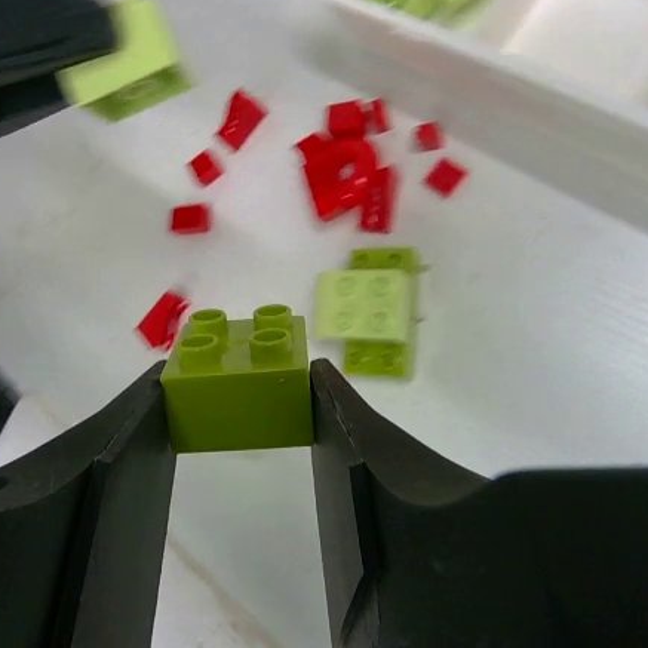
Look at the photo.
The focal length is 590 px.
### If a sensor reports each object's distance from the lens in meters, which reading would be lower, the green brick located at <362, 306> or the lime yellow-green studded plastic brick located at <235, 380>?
The lime yellow-green studded plastic brick.

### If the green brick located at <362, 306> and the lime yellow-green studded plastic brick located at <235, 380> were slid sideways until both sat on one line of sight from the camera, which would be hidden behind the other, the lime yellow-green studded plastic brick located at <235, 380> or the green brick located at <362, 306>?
The green brick.

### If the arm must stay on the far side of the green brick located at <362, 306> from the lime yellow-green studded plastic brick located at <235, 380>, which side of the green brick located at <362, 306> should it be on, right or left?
Right.

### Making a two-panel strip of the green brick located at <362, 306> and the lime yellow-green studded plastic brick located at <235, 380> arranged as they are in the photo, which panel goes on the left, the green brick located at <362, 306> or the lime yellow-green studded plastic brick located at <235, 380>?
The lime yellow-green studded plastic brick.

